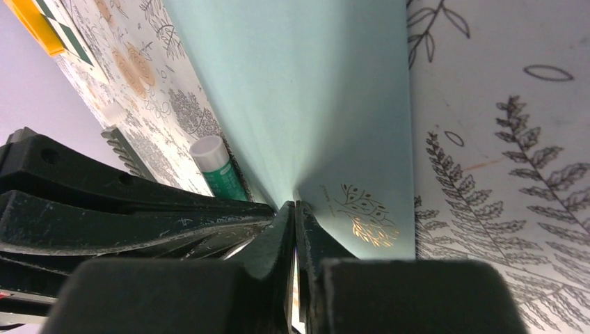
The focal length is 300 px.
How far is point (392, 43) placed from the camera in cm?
6.8

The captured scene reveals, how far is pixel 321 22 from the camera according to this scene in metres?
0.078

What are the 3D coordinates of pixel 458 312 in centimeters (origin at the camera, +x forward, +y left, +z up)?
(3.0, -1.6, -1.4)

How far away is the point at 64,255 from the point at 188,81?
9.9 cm

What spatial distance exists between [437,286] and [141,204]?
5.72 inches

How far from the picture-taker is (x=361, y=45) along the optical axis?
0.242 ft

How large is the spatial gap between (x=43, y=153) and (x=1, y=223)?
3.6 cm

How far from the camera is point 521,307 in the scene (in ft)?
0.295

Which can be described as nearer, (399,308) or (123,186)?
(399,308)

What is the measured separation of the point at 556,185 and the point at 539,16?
1.36 inches

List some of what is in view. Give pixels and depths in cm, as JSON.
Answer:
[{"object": "teal paper", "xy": [306, 139], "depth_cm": 11.6}]

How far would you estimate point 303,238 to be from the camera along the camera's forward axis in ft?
0.319

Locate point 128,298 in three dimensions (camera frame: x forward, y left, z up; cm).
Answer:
(3.1, 1.8, -1.3)

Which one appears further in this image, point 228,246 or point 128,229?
point 228,246

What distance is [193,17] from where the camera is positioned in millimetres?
119

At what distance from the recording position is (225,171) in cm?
17.6

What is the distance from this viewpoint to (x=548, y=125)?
0.186 ft

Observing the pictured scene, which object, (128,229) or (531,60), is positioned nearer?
(531,60)
